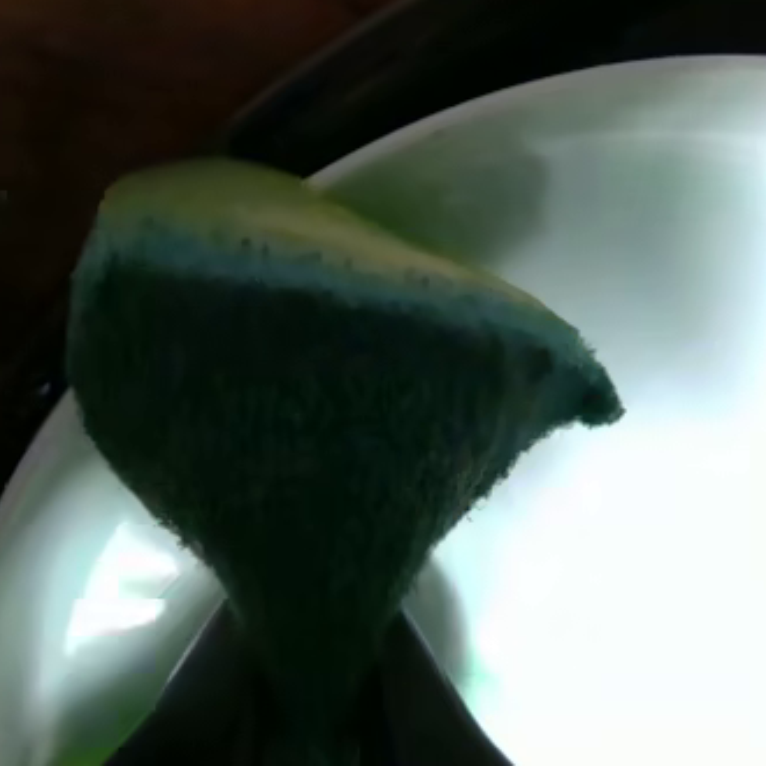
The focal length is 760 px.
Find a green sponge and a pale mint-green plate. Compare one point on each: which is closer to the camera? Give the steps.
Green sponge: pixel (321, 379), depth ≈ 7.0 cm
Pale mint-green plate: pixel (718, 593), depth ≈ 13.1 cm
Compare the depths: 7.0 < 13.1
Closer to the camera: green sponge
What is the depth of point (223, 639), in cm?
7.4
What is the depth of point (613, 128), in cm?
9.7
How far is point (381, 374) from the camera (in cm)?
7.1
